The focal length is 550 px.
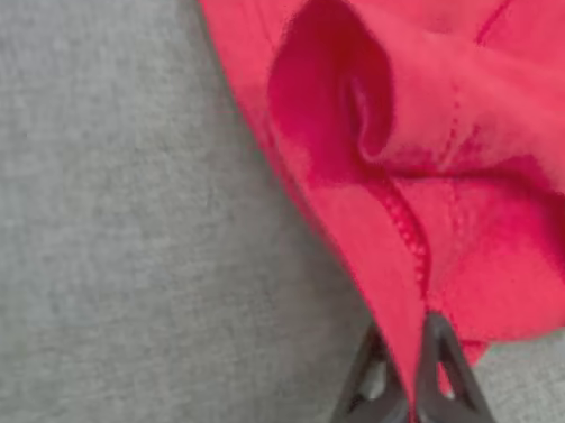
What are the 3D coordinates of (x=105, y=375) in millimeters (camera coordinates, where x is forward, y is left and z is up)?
(114, 33, -31)

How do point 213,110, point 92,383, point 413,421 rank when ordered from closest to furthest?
point 413,421 < point 92,383 < point 213,110

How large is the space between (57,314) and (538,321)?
0.330ft

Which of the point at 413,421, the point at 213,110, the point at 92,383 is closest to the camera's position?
the point at 413,421

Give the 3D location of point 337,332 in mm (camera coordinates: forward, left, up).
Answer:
(126, -12, -28)

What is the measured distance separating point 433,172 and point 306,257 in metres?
0.036

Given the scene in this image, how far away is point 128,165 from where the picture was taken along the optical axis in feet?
0.425

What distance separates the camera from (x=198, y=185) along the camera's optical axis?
0.131m

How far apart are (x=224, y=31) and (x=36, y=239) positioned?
0.209 ft

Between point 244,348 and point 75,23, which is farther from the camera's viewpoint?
point 75,23

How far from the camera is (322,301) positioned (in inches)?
5.02

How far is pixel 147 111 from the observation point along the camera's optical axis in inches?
5.33

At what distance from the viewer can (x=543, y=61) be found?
168mm

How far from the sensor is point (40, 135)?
12.8 centimetres

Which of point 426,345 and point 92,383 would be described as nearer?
point 426,345

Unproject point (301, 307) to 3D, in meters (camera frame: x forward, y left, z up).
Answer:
(0.126, -0.004, -0.022)

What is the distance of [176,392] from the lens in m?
0.115

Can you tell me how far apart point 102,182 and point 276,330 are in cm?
4.7

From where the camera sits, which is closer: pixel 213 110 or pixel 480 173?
pixel 480 173

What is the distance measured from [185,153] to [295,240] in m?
0.031

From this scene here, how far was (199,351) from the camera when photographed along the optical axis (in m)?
0.118

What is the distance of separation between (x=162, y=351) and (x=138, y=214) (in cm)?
2.9

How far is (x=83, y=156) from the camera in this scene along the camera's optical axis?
128 millimetres
